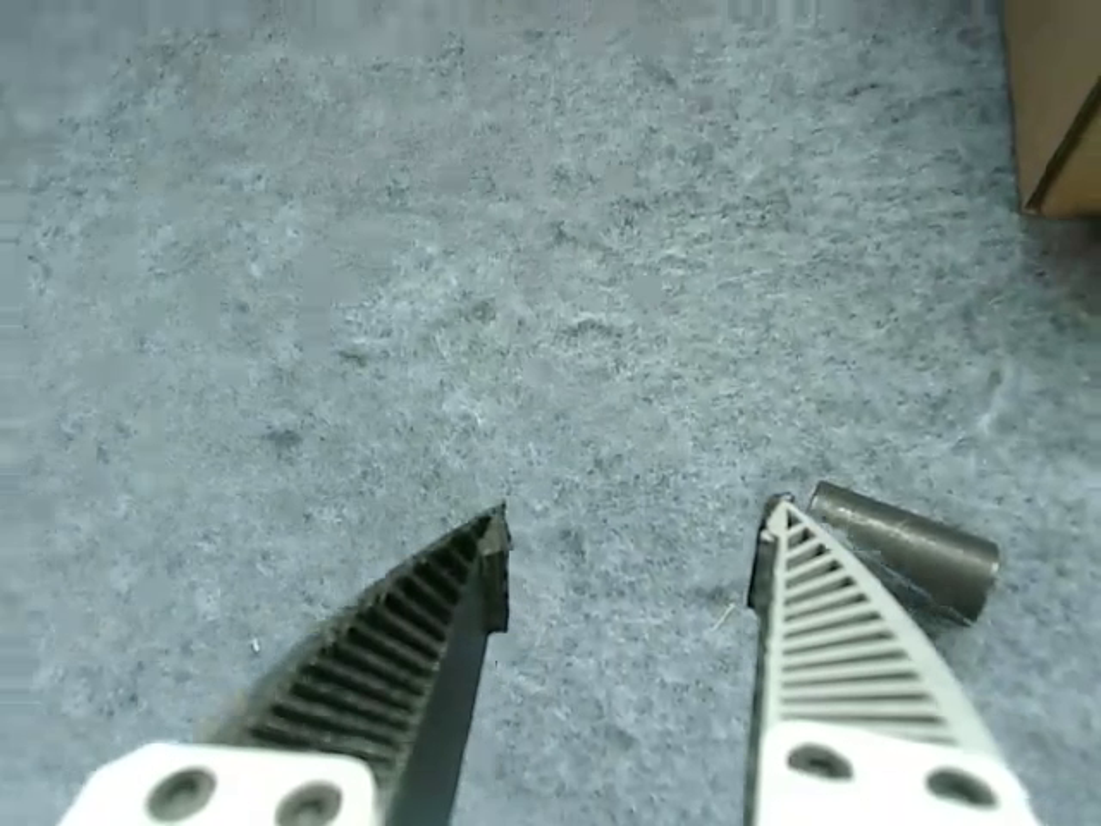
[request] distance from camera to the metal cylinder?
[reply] Approximately 14.4 cm.
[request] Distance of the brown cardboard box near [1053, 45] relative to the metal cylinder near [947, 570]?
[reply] It's about 11.1 cm.
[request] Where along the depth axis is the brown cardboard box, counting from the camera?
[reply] About 16.0 cm from the camera.
